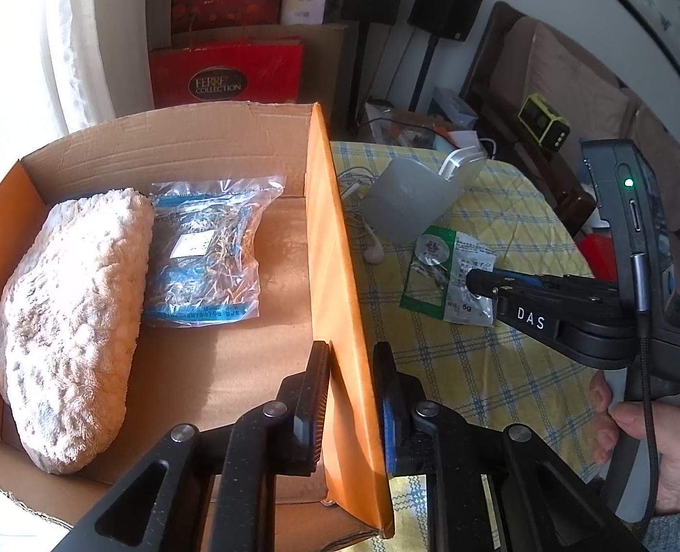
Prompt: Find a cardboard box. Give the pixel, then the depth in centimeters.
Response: x=166, y=145, 19.8 cm

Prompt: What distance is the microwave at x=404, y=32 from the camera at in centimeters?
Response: no microwave in this image

